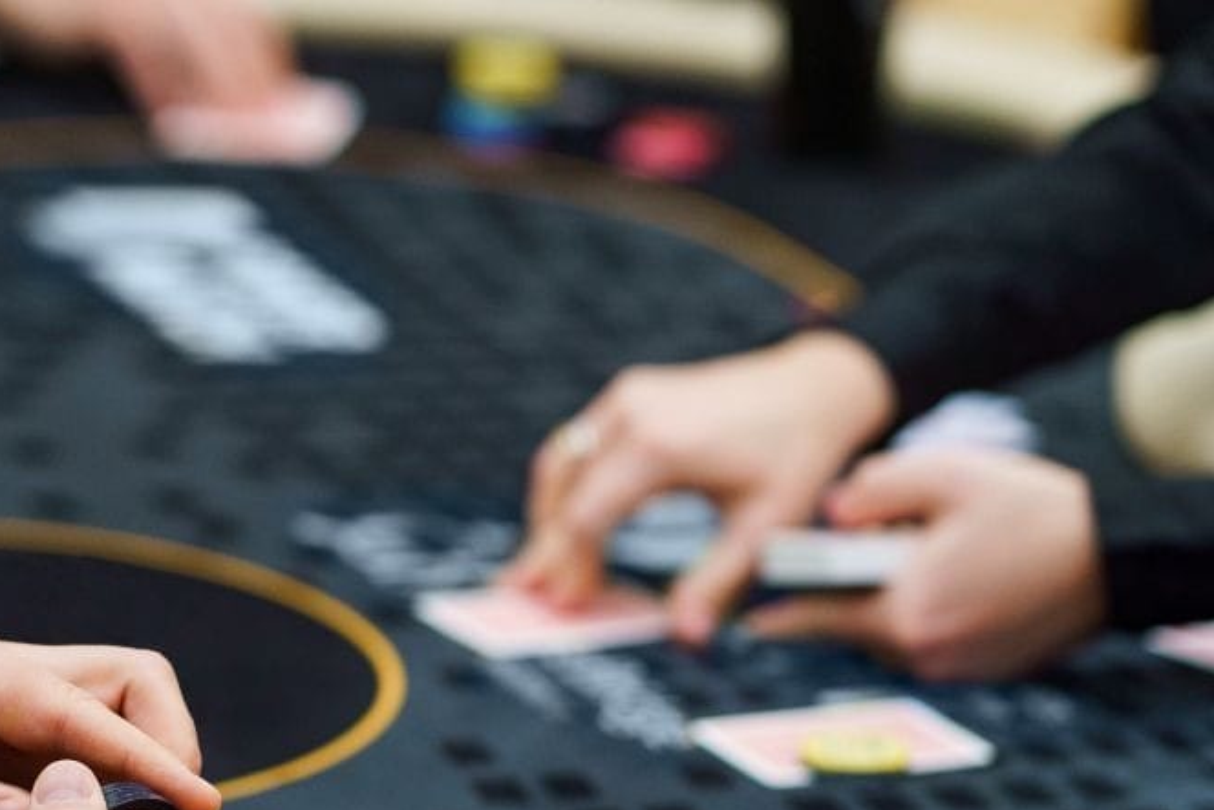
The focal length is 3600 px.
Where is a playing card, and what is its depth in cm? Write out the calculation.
Position in the image: (830, 724)
Edge pixels: (692, 741), (980, 737)
Apparent size = sqrt((980 - 692)^2 + (741 - 737)^2) = 288 px
True size ≈ 10.4 cm
Distance from the camera = focal length * true size / apparent size = 3600 * 10.4 / 288 = 130.0 cm
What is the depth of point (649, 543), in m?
1.491
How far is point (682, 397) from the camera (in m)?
1.452
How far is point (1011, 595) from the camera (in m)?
1.356
